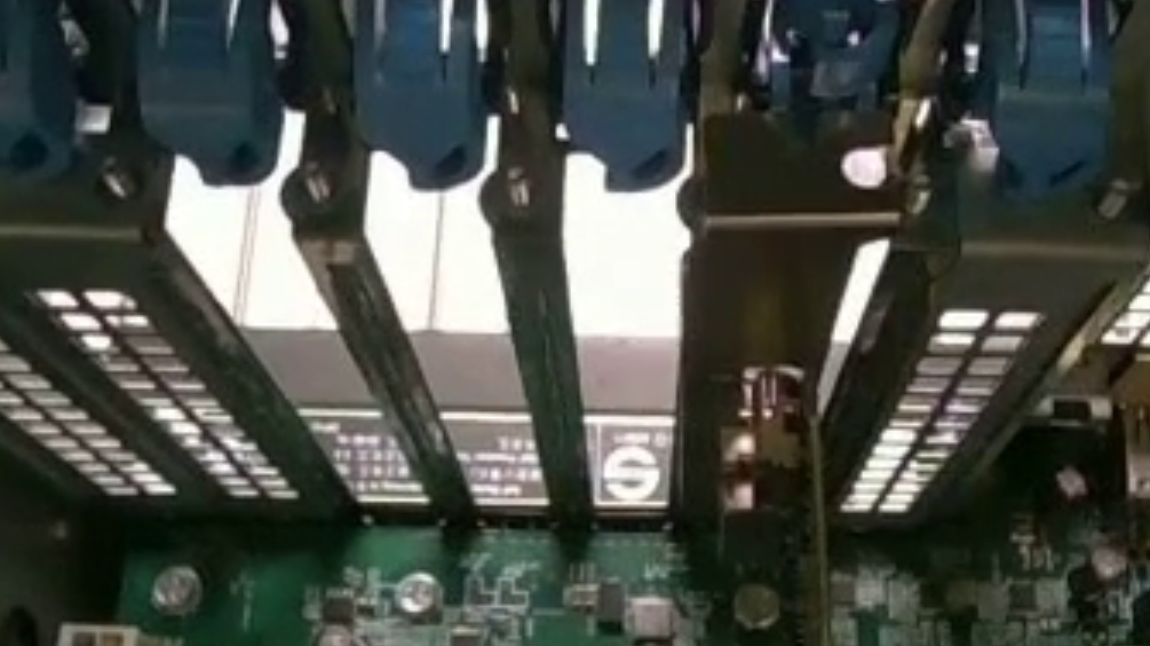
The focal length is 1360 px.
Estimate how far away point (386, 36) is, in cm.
12.6
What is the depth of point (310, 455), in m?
0.21
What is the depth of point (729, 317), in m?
0.15
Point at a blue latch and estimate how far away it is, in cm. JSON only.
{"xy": [207, 70], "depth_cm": 12.6}
